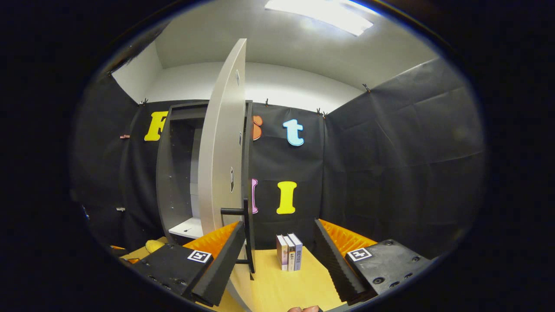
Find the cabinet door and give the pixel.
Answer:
(221, 151)

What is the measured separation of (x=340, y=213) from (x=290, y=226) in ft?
1.268

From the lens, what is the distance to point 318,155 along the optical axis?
1.095 m

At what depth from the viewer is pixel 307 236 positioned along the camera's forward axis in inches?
37.05

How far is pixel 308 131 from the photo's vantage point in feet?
3.674

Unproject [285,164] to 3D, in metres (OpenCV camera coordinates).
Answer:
(0.052, 0.046, 1.018)

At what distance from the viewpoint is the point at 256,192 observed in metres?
0.935

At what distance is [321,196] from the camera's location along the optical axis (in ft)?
3.396

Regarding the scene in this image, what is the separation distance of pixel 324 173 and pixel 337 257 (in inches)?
41.86

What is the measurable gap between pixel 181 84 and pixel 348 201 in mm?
1850

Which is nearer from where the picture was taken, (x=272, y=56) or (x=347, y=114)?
(x=347, y=114)

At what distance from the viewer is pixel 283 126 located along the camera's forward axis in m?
1.078

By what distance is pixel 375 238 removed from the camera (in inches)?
19.93

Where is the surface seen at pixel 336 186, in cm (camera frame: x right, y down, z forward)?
(41.5, 22.5, 92.0)

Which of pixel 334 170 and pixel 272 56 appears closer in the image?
pixel 334 170

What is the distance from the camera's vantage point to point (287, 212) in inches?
37.61

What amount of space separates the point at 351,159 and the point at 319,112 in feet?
2.116

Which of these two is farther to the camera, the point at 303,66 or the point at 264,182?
the point at 303,66
